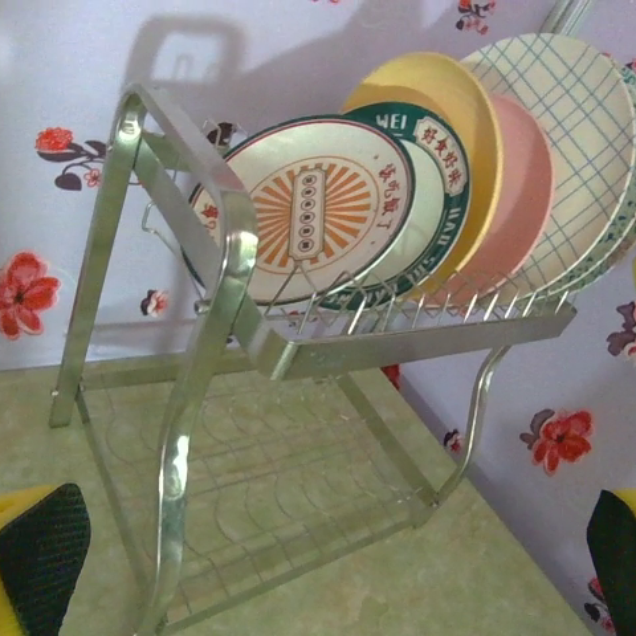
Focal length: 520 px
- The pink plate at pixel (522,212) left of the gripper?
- No
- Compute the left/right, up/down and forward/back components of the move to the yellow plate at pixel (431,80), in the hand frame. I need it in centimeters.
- Right 6.9 cm, up 3.7 cm and forward 38.0 cm
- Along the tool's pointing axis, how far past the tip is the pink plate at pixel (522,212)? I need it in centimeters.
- 34.9 cm
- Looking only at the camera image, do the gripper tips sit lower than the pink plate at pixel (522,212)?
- Yes
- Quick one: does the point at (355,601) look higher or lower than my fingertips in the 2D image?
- Lower
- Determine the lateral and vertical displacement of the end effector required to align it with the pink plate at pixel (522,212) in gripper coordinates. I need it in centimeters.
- Right 14.8 cm and down 6.0 cm
